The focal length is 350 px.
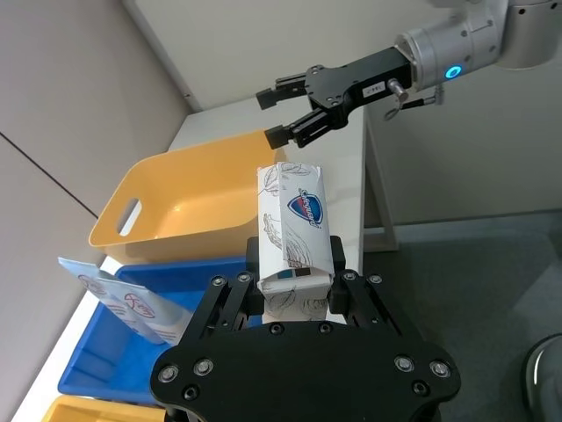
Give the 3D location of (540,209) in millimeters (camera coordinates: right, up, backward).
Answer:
(844, 7, -1109)

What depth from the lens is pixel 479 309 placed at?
3.533 feet

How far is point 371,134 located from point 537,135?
43.2 cm

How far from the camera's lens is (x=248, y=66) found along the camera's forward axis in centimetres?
83.5

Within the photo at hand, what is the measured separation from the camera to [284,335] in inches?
4.41

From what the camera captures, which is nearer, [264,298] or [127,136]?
[264,298]

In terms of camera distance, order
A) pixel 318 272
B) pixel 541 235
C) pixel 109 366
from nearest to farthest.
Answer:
pixel 318 272, pixel 109 366, pixel 541 235

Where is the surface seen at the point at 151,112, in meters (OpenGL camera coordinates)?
(-0.310, 0.240, -0.829)

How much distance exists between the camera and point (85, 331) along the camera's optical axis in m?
0.46

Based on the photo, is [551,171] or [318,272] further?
[551,171]

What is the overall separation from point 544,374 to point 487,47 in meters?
0.90

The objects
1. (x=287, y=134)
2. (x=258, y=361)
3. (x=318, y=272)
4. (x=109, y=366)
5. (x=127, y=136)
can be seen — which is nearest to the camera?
(x=258, y=361)

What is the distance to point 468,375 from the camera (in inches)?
37.74

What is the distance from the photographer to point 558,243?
1156 millimetres

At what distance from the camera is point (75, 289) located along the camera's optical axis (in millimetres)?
598

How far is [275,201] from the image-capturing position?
159 mm

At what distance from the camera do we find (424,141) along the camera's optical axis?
0.95 m

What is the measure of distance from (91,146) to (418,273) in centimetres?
108.2

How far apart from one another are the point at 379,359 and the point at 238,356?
0.04 metres

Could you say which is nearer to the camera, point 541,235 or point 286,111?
point 286,111

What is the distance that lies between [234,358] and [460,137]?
39.30 inches

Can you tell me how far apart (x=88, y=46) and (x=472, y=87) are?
847mm

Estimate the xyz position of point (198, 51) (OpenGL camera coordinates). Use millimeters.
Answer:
(-196, 382, -820)
